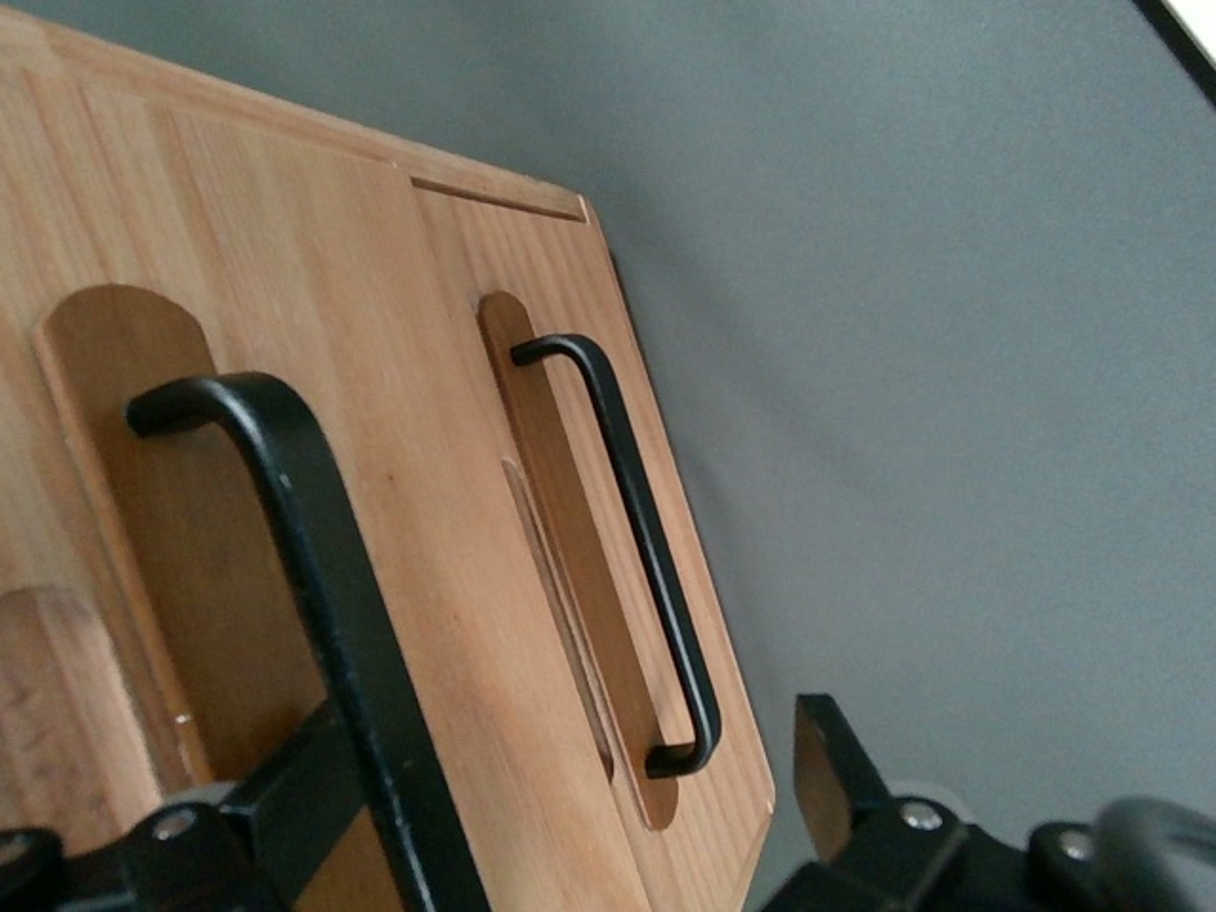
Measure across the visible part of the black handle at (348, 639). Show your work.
True span ≈ 8.6 cm
Edges: (198, 379), (470, 852)
Span in the image = √((470 - 198)² + (852 - 379)²) = 546 px
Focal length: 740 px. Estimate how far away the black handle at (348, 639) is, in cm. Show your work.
Distance from the camera = focal length · true span / span in the image = 740 · 8.6 / 546 = 11.7 cm
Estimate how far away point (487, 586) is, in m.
0.20
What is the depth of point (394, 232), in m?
0.21
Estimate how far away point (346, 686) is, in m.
0.11
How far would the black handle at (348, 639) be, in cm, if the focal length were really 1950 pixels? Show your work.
Distance from the camera = focal length · true span / span in the image = 1950 · 8.6 / 546 = 30.7 cm
